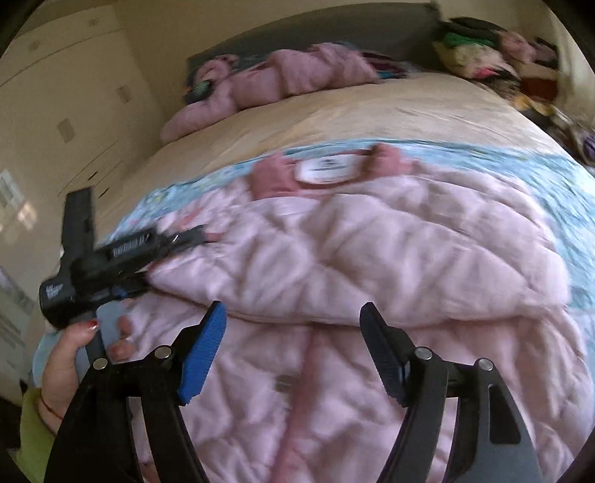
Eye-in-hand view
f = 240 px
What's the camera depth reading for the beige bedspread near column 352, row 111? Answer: Around 62.3 cm.
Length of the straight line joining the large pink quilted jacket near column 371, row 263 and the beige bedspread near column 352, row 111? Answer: I'd say 63.2 cm.
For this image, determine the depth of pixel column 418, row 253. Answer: Maybe 15.5 cm.
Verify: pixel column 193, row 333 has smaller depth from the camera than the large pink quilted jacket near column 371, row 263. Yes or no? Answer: yes
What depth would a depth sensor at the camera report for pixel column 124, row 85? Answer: Depth: 148.5 cm.
